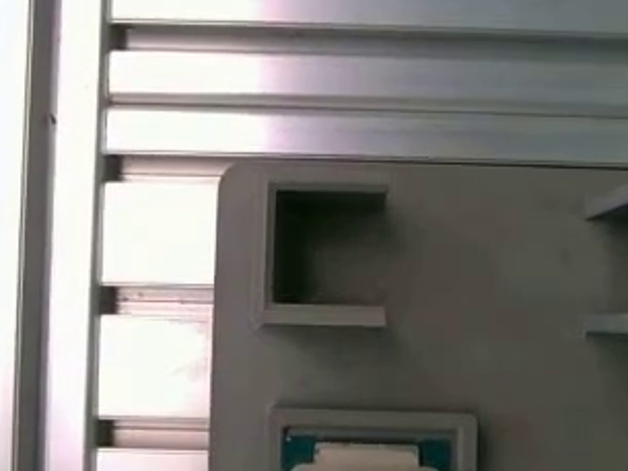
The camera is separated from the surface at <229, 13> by 25.3 centimetres.
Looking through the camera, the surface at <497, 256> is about 23.9 centimetres away.
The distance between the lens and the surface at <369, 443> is 22.2 centimetres.
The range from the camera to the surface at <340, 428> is 22.3 centimetres.
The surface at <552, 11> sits 25.1 centimetres from the camera.
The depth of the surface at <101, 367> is 24.5 centimetres.
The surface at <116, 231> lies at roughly 24.9 centimetres from the camera.
